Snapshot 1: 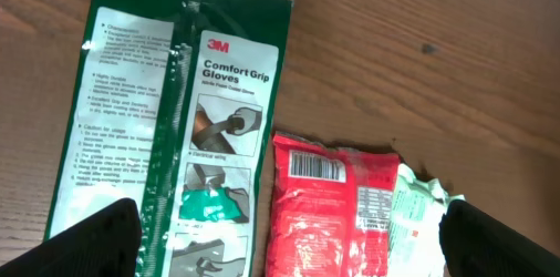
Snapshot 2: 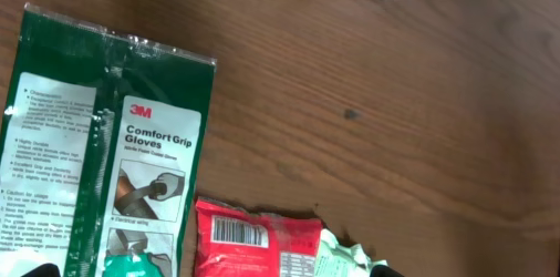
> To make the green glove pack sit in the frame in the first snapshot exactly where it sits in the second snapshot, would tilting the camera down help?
No
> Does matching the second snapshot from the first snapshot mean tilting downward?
No
